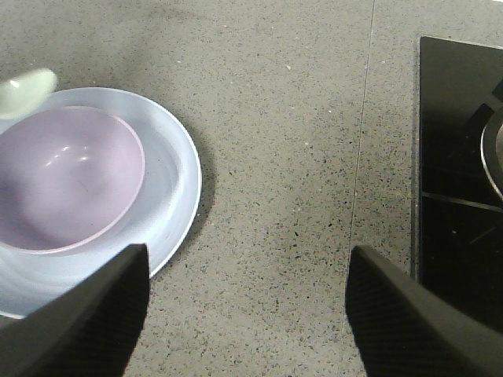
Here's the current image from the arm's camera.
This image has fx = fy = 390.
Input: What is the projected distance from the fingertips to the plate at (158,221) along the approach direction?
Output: Estimated 20.1 centimetres.
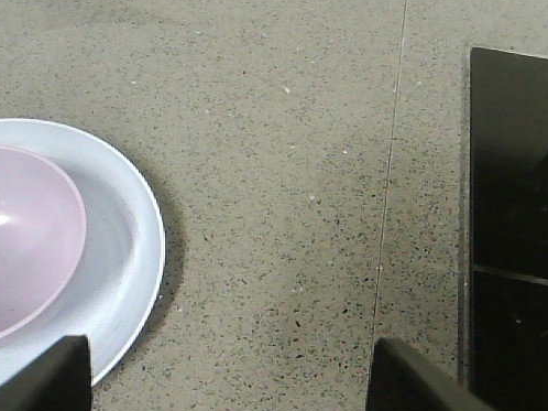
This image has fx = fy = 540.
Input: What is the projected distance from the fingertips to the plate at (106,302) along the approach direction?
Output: Estimated 20.3 centimetres.
